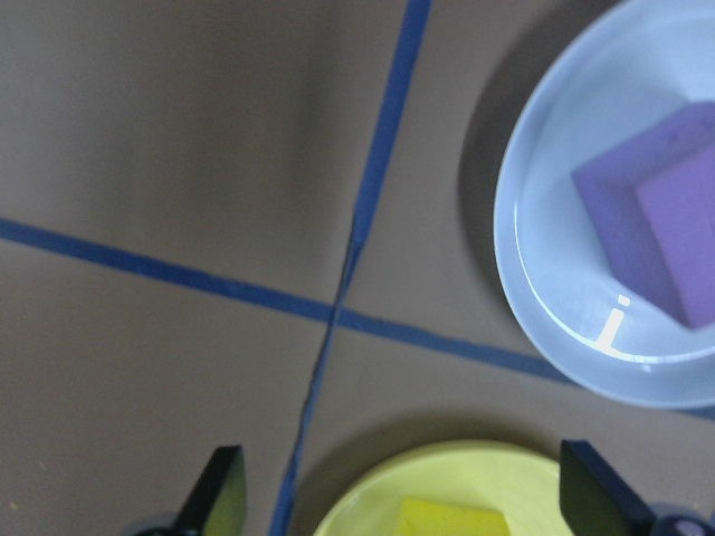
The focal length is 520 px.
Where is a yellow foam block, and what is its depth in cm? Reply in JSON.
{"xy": [422, 518], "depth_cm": 27.4}
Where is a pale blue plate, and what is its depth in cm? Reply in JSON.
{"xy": [641, 61], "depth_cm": 22.2}
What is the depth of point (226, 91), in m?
0.229
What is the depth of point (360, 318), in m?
0.259
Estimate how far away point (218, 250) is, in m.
0.250
